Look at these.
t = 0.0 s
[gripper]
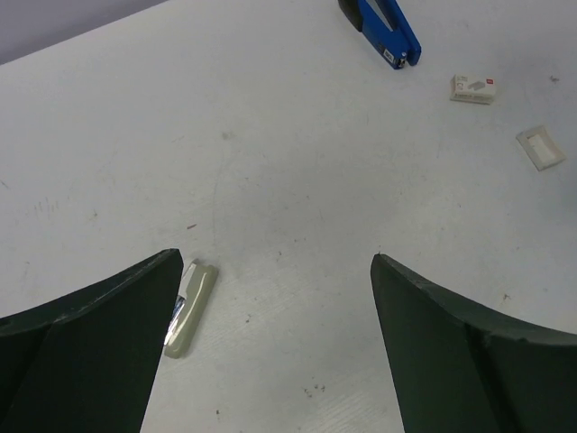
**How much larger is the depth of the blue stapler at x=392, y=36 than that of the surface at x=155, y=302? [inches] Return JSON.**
{"result_in": 13.8}

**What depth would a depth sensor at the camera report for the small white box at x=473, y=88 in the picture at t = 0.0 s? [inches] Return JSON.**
{"result_in": 18.0}

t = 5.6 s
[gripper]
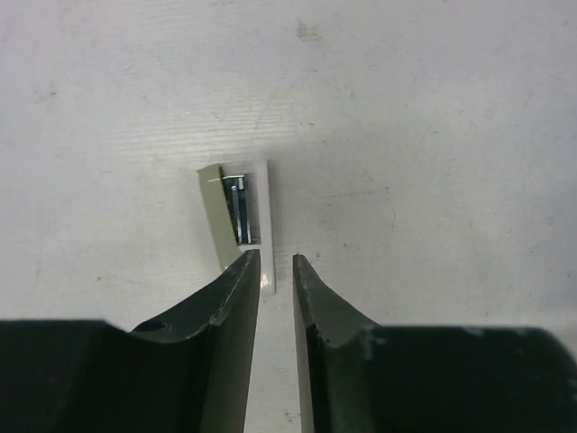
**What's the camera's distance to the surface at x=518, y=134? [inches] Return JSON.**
{"result_in": 11.3}

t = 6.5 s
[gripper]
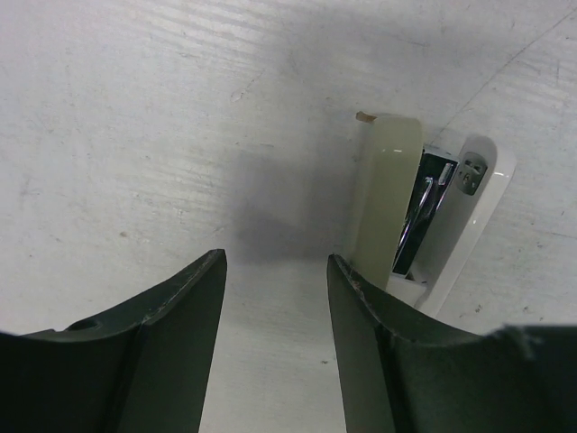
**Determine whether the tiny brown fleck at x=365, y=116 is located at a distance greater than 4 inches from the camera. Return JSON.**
{"result": true}

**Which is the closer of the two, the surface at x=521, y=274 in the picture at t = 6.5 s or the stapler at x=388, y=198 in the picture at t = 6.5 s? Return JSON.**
{"result": "stapler at x=388, y=198 in the picture at t = 6.5 s"}

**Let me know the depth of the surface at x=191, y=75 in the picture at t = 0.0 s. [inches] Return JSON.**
{"result_in": 19.5}

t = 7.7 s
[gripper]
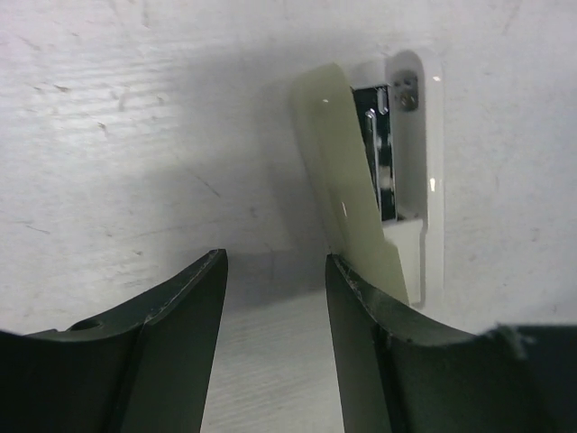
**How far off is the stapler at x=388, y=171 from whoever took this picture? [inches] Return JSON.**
{"result_in": 5.2}

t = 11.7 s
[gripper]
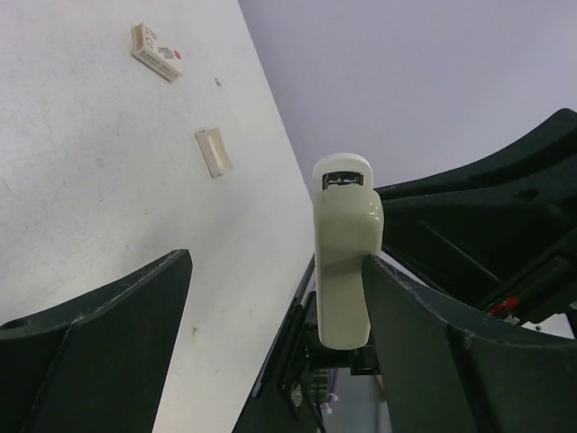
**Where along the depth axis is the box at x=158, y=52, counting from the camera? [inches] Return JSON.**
{"result_in": 13.2}

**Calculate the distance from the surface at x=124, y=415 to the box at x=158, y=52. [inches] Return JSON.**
{"result_in": 13.0}

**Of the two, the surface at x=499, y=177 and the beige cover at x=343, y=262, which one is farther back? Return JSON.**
{"result": "surface at x=499, y=177"}

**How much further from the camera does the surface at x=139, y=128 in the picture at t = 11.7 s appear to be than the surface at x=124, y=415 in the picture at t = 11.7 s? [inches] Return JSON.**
{"result_in": 8.8}

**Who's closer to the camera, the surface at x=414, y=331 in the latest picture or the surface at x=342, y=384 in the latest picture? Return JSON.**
{"result": "surface at x=414, y=331 in the latest picture"}

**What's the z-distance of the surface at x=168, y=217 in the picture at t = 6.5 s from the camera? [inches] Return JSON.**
{"result_in": 6.5}

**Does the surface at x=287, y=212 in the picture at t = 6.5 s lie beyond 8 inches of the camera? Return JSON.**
{"result": false}

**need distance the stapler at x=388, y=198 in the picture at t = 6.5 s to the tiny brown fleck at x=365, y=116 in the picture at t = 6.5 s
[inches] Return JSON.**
{"result_in": 1.5}

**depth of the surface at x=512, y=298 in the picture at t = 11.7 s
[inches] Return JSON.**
{"result_in": 6.6}

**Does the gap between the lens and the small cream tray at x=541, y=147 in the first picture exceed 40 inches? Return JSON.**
{"result": false}

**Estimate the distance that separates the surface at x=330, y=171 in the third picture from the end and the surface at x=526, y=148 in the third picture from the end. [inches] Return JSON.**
{"result_in": 3.2}

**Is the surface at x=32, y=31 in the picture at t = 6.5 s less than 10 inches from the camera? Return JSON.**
{"result": true}

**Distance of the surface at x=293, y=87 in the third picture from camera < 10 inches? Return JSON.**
{"result": true}

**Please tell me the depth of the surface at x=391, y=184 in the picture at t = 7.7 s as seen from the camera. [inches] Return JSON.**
{"result_in": 5.3}

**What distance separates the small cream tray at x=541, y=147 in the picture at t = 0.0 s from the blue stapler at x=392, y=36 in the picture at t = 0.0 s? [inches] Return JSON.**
{"result_in": 9.5}

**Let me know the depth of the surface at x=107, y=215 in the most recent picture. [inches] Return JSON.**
{"result_in": 10.5}

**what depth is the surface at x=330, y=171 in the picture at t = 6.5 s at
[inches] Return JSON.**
{"result_in": 6.0}

